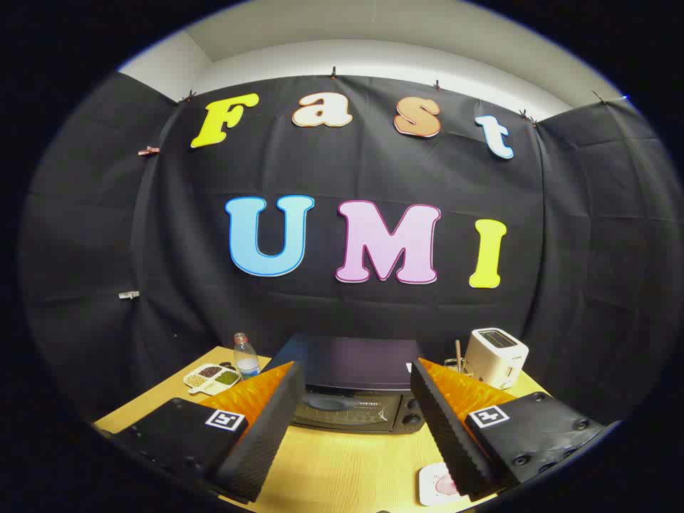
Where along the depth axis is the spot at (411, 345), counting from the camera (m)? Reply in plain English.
From the lens, the spot at (411, 345) is about 0.528 m away.
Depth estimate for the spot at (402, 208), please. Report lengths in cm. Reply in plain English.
The spot at (402, 208) is at a depth of 81.6 cm.
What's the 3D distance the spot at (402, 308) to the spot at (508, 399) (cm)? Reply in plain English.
Taking depth into account, the spot at (402, 308) and the spot at (508, 399) are 77.2 cm apart.
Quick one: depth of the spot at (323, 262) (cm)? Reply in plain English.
The camera sees the spot at (323, 262) at a depth of 81.9 cm.
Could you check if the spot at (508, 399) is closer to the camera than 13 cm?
Yes.
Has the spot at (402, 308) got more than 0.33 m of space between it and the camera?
Yes.
